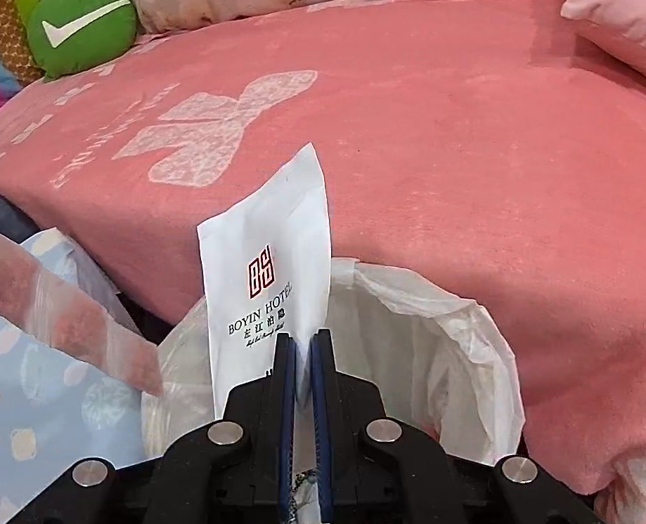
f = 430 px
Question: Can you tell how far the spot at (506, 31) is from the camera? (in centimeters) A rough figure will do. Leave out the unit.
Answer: 55

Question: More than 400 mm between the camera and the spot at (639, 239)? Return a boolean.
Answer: false

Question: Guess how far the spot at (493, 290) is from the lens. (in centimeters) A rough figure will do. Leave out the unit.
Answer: 30

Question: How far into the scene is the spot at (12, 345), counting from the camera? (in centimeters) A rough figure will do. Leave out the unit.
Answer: 39

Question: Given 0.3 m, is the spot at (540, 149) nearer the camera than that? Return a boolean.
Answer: false

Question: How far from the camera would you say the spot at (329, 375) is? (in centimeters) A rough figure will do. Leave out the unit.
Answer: 10

